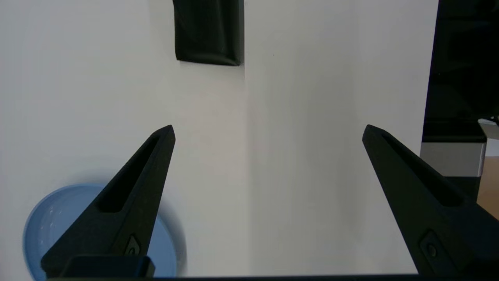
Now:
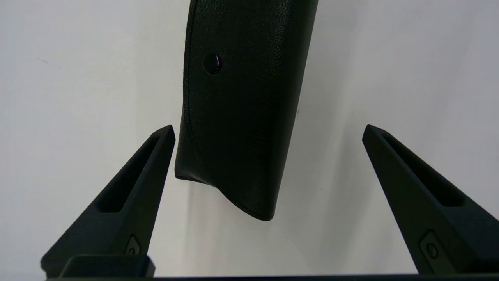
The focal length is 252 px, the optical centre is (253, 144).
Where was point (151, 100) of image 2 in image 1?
[160, 14]
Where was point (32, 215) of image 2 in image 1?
[97, 109]
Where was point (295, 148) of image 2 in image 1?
[253, 28]
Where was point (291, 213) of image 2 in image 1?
[260, 77]
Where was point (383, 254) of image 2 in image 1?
[334, 99]
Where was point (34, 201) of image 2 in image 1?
[98, 98]
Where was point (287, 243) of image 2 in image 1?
[263, 101]
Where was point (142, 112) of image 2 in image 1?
[156, 23]
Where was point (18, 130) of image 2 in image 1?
[87, 50]
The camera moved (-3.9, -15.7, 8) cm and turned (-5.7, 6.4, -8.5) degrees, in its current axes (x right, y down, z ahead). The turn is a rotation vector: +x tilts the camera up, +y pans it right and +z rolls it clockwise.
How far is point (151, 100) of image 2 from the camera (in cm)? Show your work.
In image 1: (160, 14)
Lens distortion: small
Corrected for the turn = (160, 14) rotated by (5.7, -6.4, 8.5) degrees = (144, -43)
Parallax in y = -43 - 100 = -143 px
Pixels from centre = -43 - 144 = -187 px
Depth = (focal length × move down - pixels from centre × move ahead) / parallax = (252 × (-15.7) - (-187) × 8) / (-143) = (-3956.4 - (-1496)) / (-143) = -2460.4 / (-143) = 17.2 cm
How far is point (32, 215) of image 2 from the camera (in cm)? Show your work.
In image 1: (97, 109)
Lens distortion: small
Corrected for the turn = (97, 109) rotated by (5.7, -6.4, 8.5) degrees = (60, 52)
Parallax in y = 52 - 215 = -163 px
Pixels from centre = 52 - 144 = -92 px
Depth = (focal length × move down - pixels from centre × move ahead) / parallax = (252 × (-15.7) - (-92) × 8) / (-163) = (-3956.4 - (-736)) / (-163) = -3220.4 / (-163) = 19.8 cm
